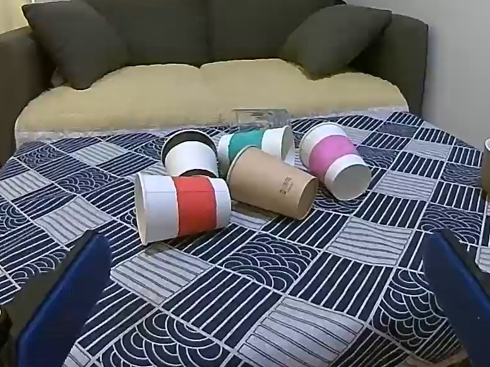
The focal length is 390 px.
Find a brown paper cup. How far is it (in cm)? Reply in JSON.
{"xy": [261, 180], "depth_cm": 42.3}
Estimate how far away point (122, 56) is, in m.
1.302
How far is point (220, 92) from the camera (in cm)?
110.5
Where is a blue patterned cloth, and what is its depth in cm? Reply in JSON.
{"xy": [268, 314], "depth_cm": 28.8}
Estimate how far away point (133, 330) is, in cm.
26.3
